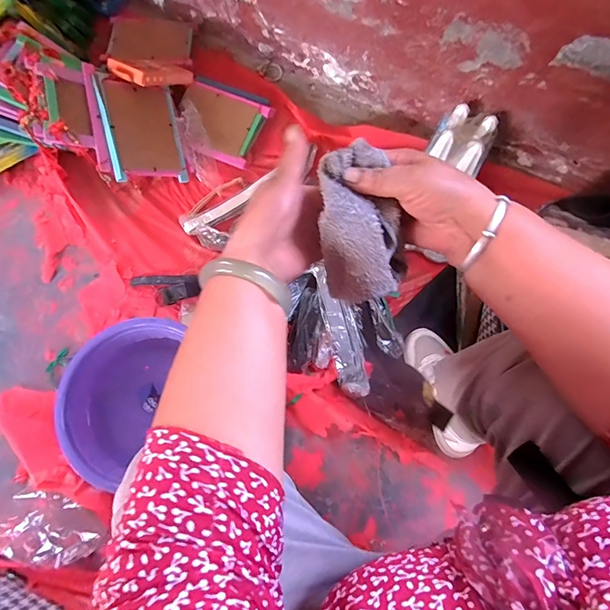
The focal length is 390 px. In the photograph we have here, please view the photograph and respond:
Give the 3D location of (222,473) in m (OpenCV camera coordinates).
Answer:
(-0.049, 0.100, 0.231)

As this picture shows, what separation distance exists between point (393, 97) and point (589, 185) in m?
0.482

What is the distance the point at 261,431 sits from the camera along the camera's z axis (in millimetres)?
255

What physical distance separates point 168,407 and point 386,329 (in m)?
0.572

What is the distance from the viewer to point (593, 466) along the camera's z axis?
0.322 meters

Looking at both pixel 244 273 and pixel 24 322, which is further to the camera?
pixel 24 322

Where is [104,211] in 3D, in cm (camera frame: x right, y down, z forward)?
(-45.7, -21.2, 88.9)

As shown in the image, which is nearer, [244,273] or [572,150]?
[244,273]

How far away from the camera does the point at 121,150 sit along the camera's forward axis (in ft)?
2.686

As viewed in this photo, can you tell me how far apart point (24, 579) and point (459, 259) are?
895 mm

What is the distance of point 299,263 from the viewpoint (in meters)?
0.334

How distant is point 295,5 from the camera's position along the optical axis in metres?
0.828

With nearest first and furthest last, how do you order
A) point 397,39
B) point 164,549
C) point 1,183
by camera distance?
point 164,549 → point 397,39 → point 1,183

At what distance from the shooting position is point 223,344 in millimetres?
274

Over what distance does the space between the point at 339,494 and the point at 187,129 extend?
0.843 metres

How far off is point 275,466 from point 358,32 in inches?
34.77

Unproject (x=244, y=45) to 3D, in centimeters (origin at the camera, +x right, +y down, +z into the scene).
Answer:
(-15.5, -66.8, 100.1)

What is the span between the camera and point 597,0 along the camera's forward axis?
0.575 meters

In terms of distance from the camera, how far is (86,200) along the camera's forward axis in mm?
895

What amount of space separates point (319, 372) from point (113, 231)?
0.561m

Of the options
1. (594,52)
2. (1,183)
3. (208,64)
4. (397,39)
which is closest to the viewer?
(594,52)

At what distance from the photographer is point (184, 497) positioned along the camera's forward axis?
0.725ft
